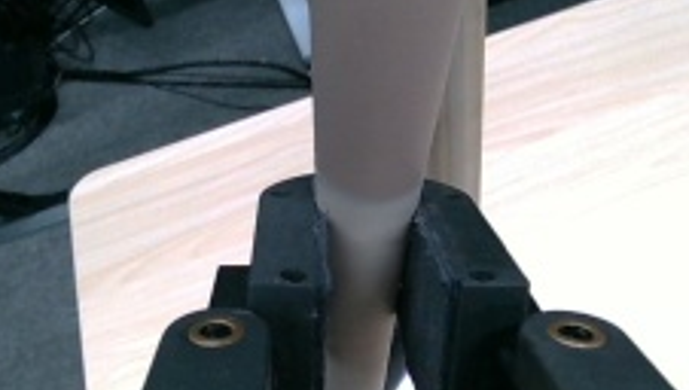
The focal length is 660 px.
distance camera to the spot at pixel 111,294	17 inches
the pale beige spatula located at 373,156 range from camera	3 inches
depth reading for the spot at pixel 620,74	19 inches
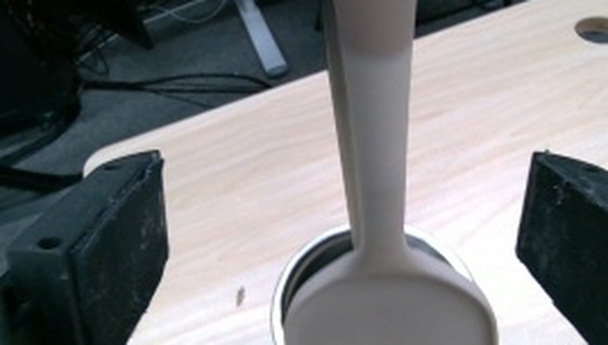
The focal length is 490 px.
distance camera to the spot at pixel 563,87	18 inches
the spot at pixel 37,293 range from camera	3 inches
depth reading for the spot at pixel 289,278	14 inches
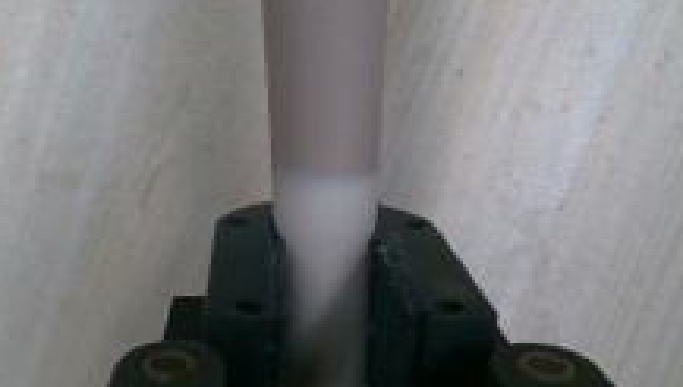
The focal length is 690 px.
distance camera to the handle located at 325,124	3 inches
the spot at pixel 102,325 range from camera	5 inches
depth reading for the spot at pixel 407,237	4 inches
